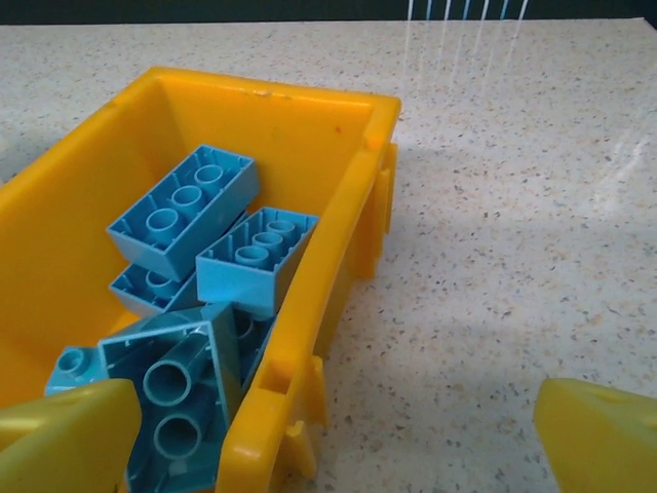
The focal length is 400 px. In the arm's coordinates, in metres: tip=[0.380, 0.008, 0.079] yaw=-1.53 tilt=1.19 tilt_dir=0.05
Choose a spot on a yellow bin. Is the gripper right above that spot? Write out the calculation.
Yellow bin: pixel (320, 146)
Spot straight below the gripper: (339, 474)
Error right in the image ≈ -0.005 m
Error up in the image ≈ 0.115 m
Image right, in the arm's axes = (cos(yaw), sin(yaw)) = (cos(-1.53), sin(-1.53)) = (0.041, -0.999)
Image up, in the arm's axes = (-sin(yaw), cos(yaw)) = (0.999, 0.041)
Move = error right × image right + error up × image up = -0.005 × (0.041, -0.999) + 0.115 × (0.999, 0.041) = (0.115, 0.010) m
Target = tip + move = (0.380, 0.008) + (0.115, 0.010) = (0.495, 0.018) m
Length of the move = √(0.115² + 0.010²) = 0.115 m
Lined up (within 0.02 m)? 0.115 ≥ 0.02, so no
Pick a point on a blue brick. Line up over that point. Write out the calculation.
Blue brick: pixel (197, 200)
Spot straight below the gripper: (339, 474)
Error right in the image ≈ -0.058 m
Error up in the image ≈ 0.092 m
Image right, in the arm's axes = (cos(yaw), sin(yaw)) = (cos(-1.53), sin(-1.53)) = (0.041, -0.999)
Image up, in the arm's axes = (-sin(yaw), cos(yaw)) = (0.999, 0.041)
Move = error right × image right + error up × image up = -0.058 × (0.041, -0.999) + 0.092 × (0.999, 0.041) = (0.090, 0.062) m
Target = tip + move = (0.380, 0.008) + (0.090, 0.062) = (0.470, 0.070) m
Length of the move = √(0.090² + 0.062²) = 0.109 m
Lined up before the move (within 0.02 m)? 0.109 ≥ 0.02, so no
